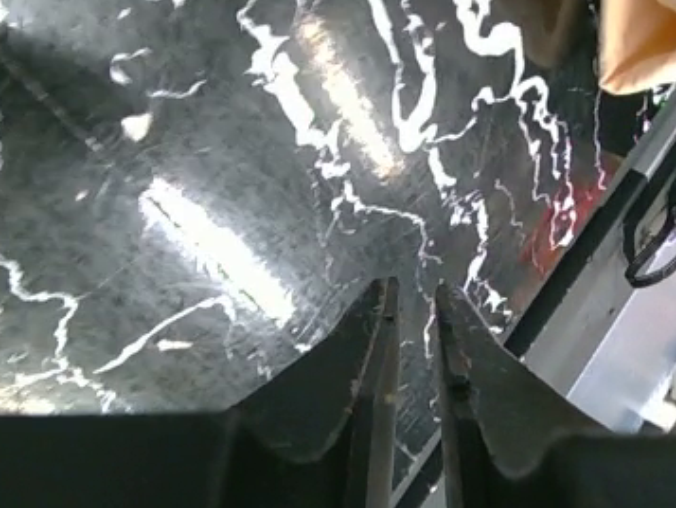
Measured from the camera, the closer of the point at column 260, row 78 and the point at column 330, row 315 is the point at column 260, row 78.
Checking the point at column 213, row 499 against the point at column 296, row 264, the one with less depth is the point at column 213, row 499.
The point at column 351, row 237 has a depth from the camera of 23.7 centimetres.
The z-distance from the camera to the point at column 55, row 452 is 3.6 centimetres.
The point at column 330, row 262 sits 23.5 centimetres from the camera.
